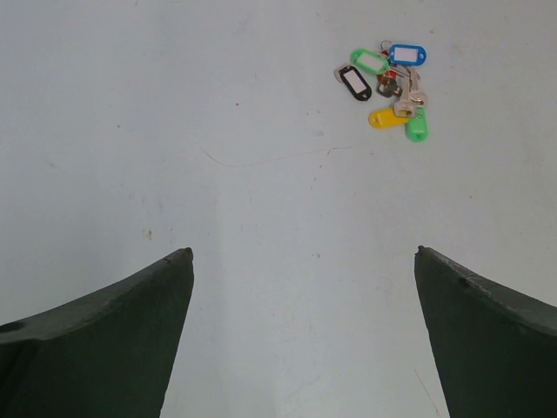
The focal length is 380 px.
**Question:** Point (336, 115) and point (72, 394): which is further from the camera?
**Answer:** point (336, 115)

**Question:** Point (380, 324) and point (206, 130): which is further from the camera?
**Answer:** point (206, 130)

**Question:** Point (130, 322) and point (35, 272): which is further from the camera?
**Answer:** point (35, 272)

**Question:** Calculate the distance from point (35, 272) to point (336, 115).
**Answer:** 34.6 cm

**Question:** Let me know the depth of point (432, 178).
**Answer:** 39.9 cm

